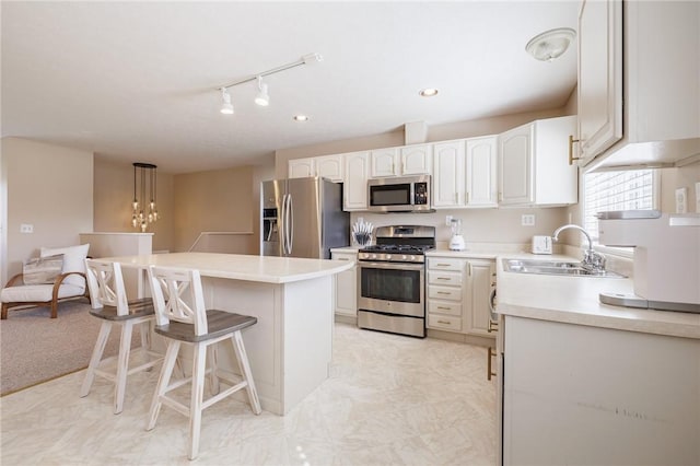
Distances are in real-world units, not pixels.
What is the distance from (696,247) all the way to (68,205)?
7.00 m

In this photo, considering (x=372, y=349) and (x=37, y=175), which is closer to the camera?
(x=372, y=349)

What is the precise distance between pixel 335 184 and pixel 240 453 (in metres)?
3.03

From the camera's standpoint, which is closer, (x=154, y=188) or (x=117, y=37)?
(x=117, y=37)

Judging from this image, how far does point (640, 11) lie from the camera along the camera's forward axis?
88 cm

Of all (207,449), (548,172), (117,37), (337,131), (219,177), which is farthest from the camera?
(219,177)

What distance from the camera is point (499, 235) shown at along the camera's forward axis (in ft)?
11.6

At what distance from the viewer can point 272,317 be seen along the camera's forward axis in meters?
1.91

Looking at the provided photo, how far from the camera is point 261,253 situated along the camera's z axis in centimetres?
412

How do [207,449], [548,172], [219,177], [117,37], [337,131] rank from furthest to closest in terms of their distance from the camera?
[219,177] → [337,131] → [548,172] → [117,37] → [207,449]

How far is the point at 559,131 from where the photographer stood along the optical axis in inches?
107

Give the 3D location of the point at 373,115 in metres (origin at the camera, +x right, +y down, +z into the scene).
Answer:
(0.27, -1.33, 3.50)

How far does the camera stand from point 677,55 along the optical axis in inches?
33.4

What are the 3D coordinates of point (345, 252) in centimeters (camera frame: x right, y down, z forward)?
(-6, 23, 373)

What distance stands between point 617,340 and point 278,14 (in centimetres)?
224

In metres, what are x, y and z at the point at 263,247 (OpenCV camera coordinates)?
(-1.15, 0.20, 4.12)

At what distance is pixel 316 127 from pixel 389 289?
2.21m

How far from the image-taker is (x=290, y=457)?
1522 mm

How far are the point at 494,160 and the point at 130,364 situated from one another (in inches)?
150

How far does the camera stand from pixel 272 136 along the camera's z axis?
14.4 ft

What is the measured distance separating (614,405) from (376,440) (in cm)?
116

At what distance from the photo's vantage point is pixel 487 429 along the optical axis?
175 centimetres

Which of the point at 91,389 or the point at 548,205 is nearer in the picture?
the point at 91,389
